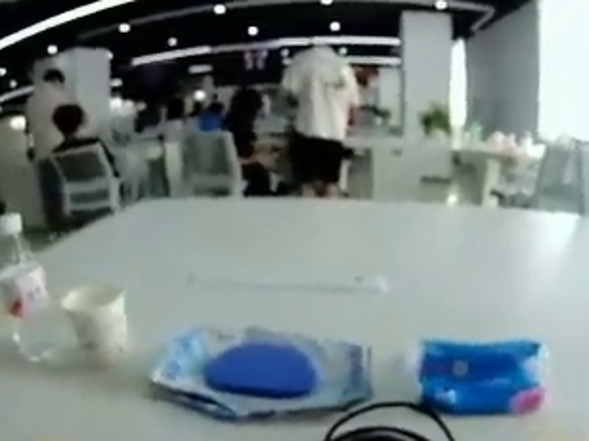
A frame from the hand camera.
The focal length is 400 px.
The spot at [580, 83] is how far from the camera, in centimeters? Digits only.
296.6
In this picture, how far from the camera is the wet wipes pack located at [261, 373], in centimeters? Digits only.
37.0
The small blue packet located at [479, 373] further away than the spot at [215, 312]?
no
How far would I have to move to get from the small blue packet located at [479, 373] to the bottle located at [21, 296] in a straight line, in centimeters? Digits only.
49.0
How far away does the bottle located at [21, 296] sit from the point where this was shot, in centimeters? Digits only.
37.5
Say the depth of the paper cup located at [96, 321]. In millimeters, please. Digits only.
369
